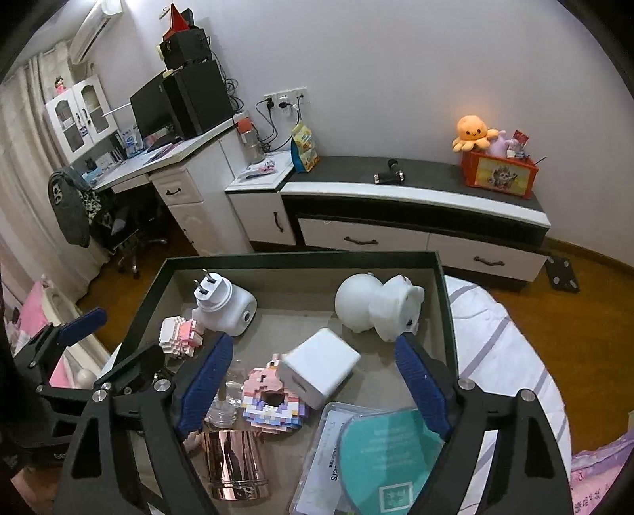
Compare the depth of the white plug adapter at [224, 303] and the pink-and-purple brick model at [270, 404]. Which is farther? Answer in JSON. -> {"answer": "white plug adapter"}
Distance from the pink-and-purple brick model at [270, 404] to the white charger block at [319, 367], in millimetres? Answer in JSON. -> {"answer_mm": 50}
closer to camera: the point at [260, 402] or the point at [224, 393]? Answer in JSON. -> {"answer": "point at [260, 402]"}
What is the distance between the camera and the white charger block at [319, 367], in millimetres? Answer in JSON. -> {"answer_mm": 155}
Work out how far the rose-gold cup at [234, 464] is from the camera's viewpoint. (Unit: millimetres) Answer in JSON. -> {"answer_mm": 114}
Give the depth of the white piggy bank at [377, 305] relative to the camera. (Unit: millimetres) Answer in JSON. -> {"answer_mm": 168}
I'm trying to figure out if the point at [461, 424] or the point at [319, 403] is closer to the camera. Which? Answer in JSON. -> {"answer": "point at [461, 424]"}
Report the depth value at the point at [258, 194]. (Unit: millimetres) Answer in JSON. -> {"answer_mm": 1056}
